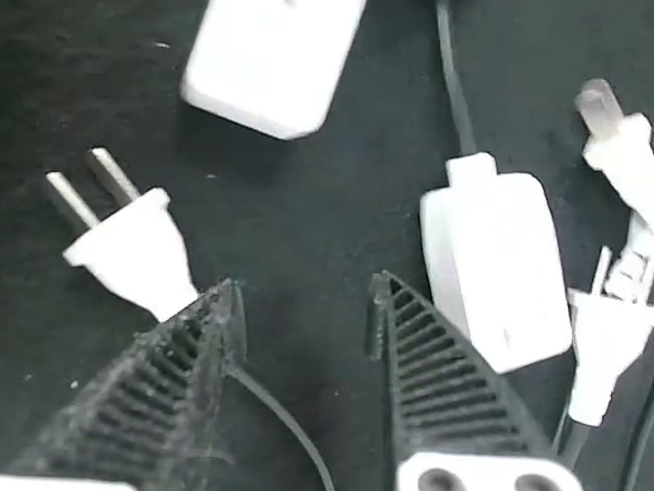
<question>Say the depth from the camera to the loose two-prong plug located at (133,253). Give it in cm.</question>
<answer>Approximately 12.8 cm</answer>
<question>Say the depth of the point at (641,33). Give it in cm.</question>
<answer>Approximately 17.1 cm</answer>
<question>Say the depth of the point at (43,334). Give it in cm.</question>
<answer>Approximately 13.2 cm</answer>
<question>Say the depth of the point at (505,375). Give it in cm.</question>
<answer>Approximately 17.6 cm</answer>
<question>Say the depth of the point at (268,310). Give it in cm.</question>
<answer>Approximately 14.8 cm</answer>
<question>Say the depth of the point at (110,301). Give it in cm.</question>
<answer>Approximately 13.5 cm</answer>
